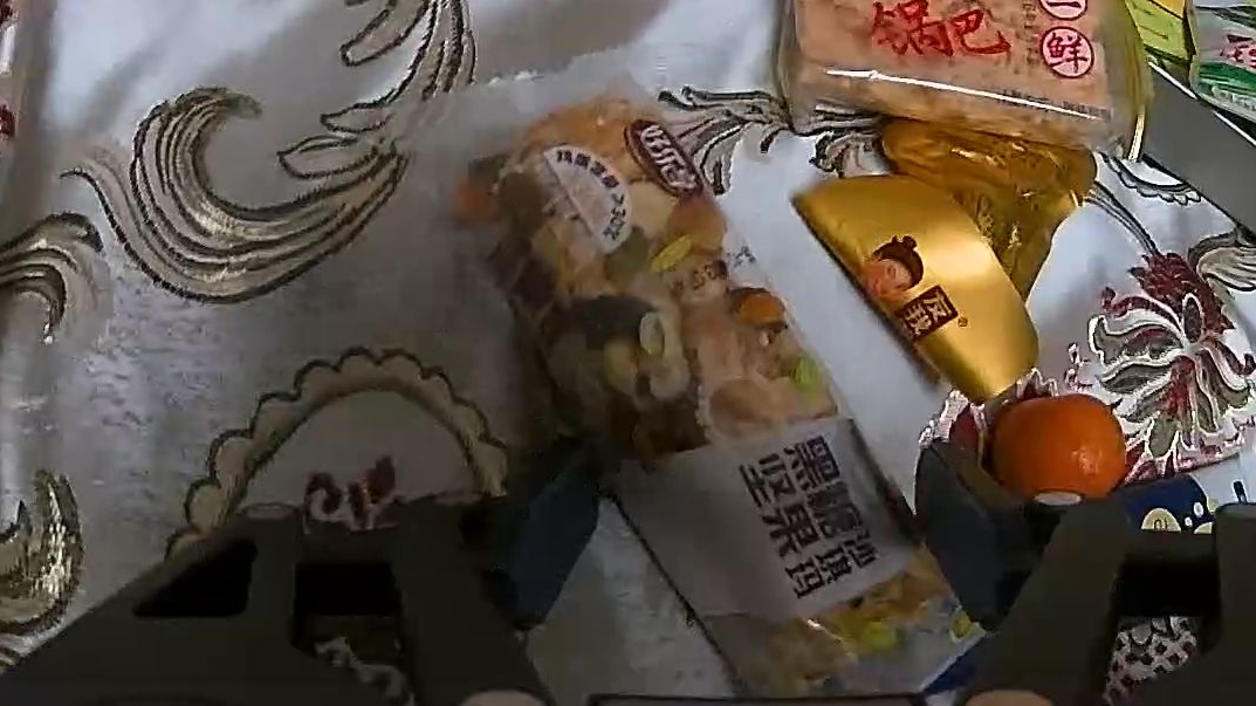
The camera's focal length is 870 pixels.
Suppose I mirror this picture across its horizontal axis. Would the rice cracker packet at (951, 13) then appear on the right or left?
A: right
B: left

A

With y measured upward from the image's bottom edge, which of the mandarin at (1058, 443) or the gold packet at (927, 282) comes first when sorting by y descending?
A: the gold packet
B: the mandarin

A

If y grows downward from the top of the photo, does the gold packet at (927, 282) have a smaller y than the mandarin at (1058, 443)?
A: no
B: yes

B

